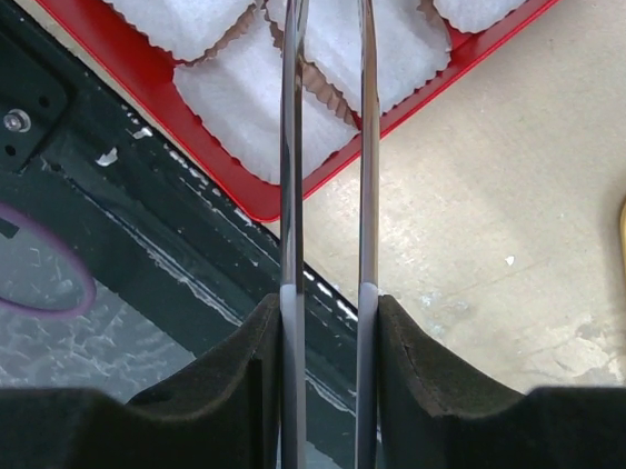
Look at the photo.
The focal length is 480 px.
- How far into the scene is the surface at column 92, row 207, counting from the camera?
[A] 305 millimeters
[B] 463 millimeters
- A
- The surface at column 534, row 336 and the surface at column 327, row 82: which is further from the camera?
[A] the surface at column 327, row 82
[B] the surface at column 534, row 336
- B
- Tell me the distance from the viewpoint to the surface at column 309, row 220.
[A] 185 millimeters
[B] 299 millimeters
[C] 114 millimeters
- B
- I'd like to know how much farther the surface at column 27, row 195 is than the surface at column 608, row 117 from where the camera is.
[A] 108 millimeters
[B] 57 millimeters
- B
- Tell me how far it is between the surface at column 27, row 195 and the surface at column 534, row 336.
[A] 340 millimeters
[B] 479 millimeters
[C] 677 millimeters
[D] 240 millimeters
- A
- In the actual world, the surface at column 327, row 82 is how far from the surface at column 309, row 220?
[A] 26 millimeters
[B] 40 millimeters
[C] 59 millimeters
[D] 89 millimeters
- D
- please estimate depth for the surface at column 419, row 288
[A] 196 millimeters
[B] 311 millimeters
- B
